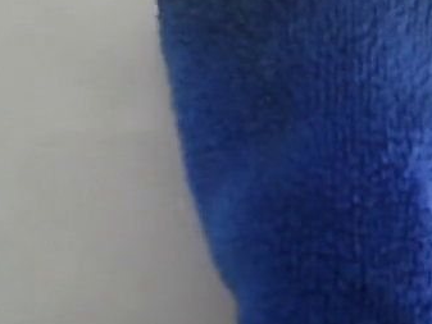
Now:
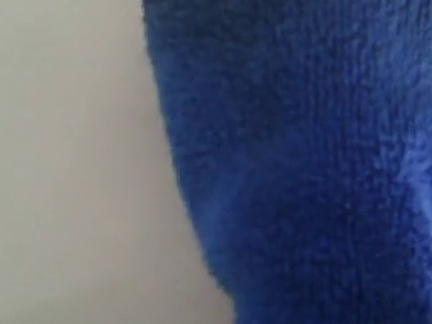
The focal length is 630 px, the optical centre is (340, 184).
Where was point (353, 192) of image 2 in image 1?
moved
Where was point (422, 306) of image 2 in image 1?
moved
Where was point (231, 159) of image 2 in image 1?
moved
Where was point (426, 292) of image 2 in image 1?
moved
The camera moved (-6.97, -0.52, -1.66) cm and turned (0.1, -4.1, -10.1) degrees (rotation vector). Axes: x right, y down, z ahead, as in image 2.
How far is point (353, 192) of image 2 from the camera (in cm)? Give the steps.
In image 1: it moved, so can't triangulate
Depth ≈ 8.2 cm
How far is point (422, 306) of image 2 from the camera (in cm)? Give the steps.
In image 1: it moved, so can't triangulate
Depth ≈ 8.4 cm
